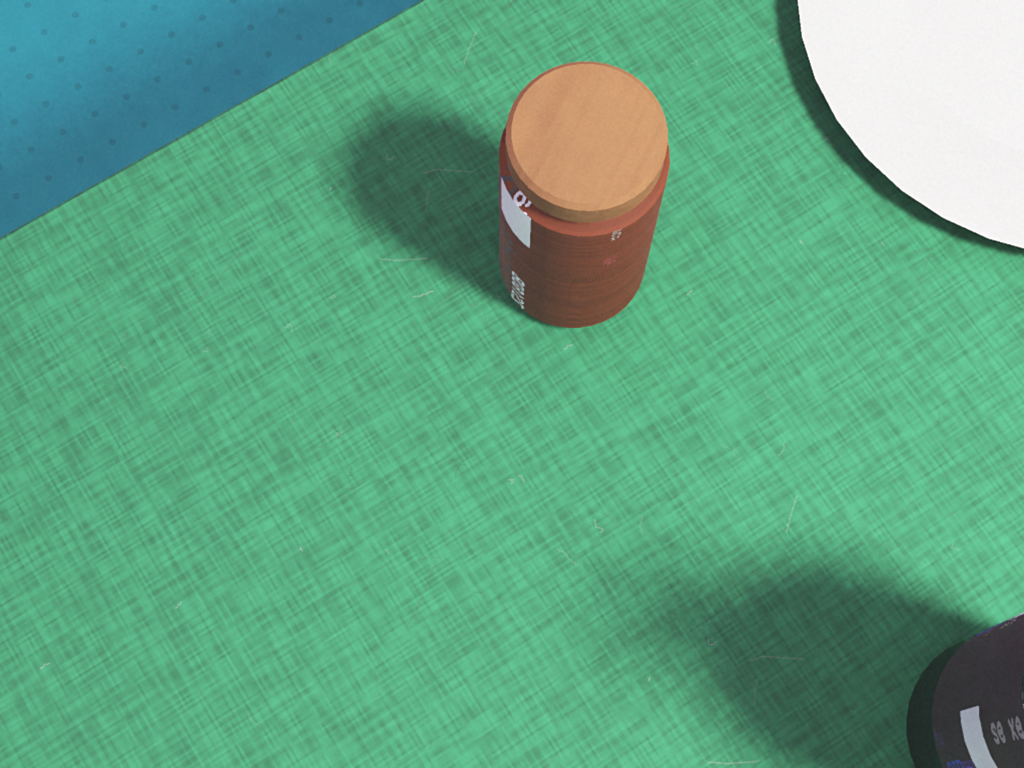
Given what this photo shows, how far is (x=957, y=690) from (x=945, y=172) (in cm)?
23.0

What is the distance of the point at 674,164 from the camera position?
70.7 cm

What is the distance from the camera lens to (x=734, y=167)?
707 mm

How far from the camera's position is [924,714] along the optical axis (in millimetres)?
616

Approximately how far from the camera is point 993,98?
0.712 meters

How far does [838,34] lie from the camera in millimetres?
708

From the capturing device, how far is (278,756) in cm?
63.9

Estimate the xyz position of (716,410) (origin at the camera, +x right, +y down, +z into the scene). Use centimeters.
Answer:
(8.4, 1.1, 67.7)

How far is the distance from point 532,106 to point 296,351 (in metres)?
0.170

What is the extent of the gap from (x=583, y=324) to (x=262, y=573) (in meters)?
0.164

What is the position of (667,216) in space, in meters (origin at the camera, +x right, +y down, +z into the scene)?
(0.066, -0.071, 0.700)

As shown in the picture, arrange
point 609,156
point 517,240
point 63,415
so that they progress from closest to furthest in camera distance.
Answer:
point 609,156 < point 517,240 < point 63,415

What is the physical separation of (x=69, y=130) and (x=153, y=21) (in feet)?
0.474

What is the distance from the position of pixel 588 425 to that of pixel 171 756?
0.210 meters

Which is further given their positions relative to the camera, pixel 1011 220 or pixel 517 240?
pixel 1011 220

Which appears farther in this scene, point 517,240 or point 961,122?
point 961,122

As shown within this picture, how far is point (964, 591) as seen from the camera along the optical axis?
65.8 cm

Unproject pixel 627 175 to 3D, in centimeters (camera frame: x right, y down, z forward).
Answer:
(3.9, -7.1, 56.4)

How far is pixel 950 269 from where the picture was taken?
695 millimetres

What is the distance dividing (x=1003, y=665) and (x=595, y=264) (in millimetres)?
201

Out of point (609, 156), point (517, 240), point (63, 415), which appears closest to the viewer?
point (609, 156)

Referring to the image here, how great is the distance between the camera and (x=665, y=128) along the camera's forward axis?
570 mm

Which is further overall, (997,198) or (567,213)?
(997,198)
